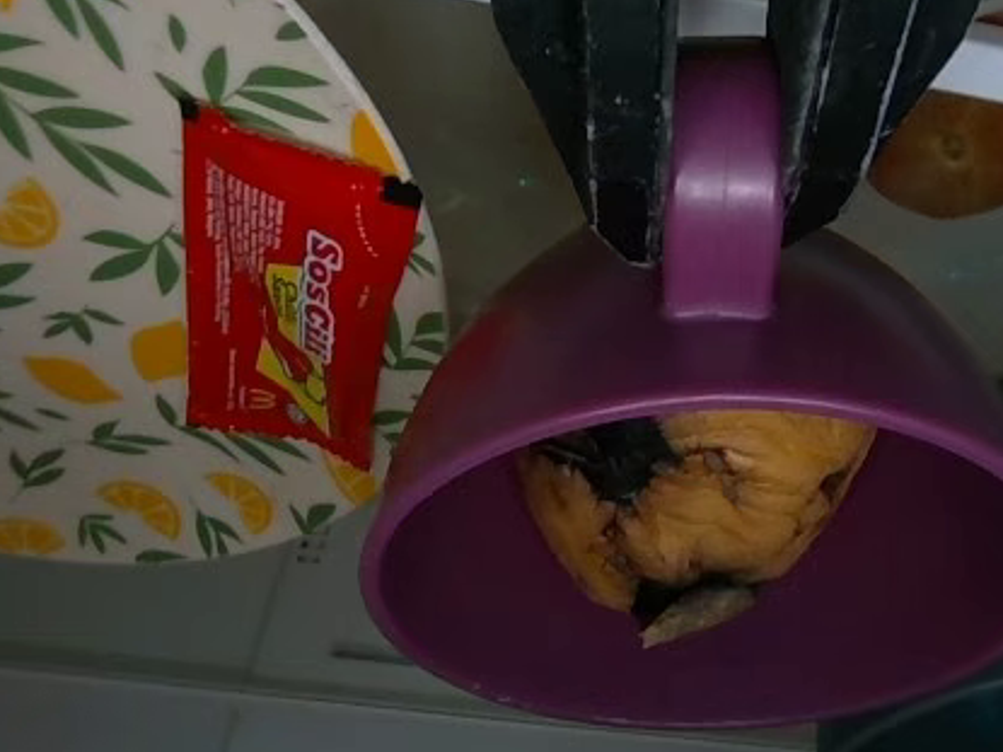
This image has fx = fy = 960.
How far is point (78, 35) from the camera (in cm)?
14.7
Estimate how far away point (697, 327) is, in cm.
9.6
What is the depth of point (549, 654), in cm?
16.6
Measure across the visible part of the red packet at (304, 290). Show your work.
Real size ≈ 4.0 cm
Endpoints: (190, 269), (389, 307)
Size in the image = √((389 − 190)² + (307 − 269)²) = 203 px
